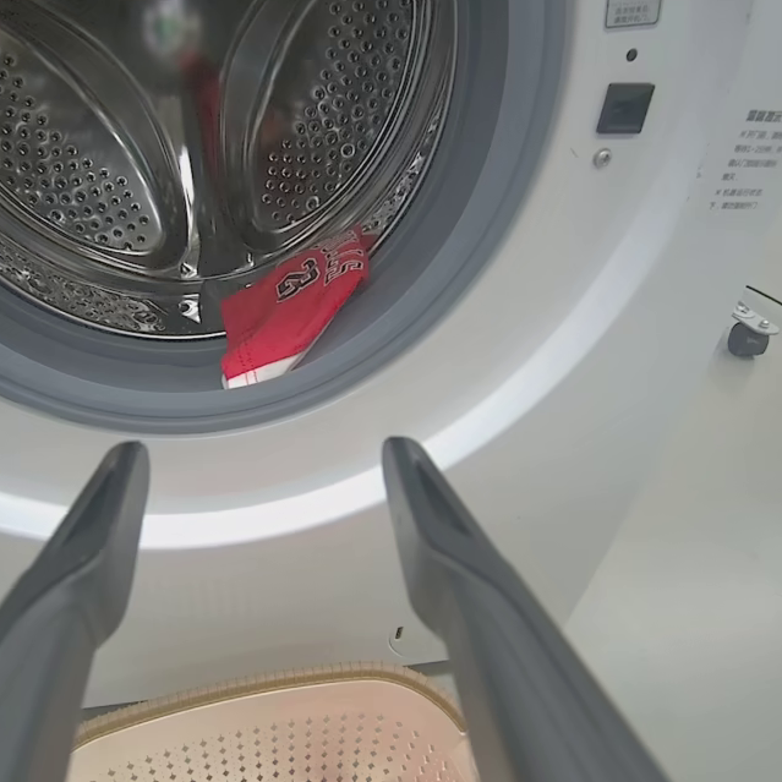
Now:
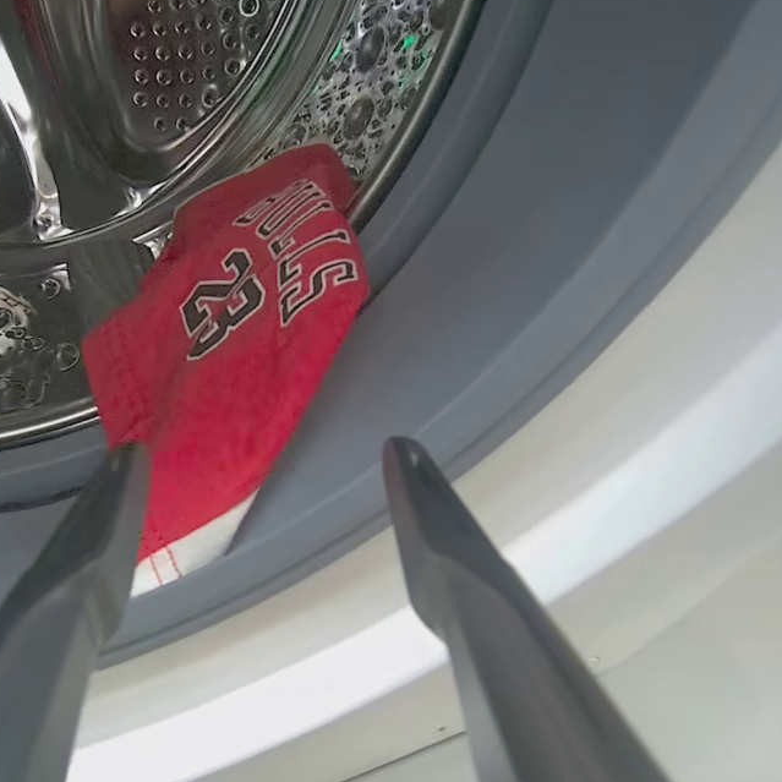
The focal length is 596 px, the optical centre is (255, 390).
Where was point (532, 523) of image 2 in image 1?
[415, 408]
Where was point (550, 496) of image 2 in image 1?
[423, 392]
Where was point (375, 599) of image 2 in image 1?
[333, 440]
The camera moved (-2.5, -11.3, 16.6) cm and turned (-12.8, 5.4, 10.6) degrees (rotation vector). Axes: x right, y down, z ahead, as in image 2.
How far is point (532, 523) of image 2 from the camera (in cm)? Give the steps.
Match in image 1: (415, 408)
Lens distortion: small
Corrected for the turn = (415, 408) rotated by (12.8, -5.4, -10.6) degrees = (347, 250)
Shift in y = 250 - 523 = -273 px
Pixels from centre = 250 - 390 = -140 px
Depth = (focal length * move down - pixels from centre * move ahead) / shift = (596 * (-11.3) - (-140) * 16.6) / (-273) = (-6734.8 - (-2324)) / (-273) = -4410.8 / (-273) = 16.2 cm
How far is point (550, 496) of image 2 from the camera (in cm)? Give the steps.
Match in image 1: (423, 392)
Lens distortion: small
Corrected for the turn = (423, 392) rotated by (12.8, -5.4, -10.6) degrees = (353, 232)
Shift in y = 232 - 496 = -264 px
Pixels from centre = 232 - 390 = -158 px
Depth = (focal length * move down - pixels from centre * move ahead) / shift = (596 * (-11.3) - (-158) * 16.6) / (-264) = (-6734.8 - (-2622.8)) / (-264) = -4112 / (-264) = 15.6 cm
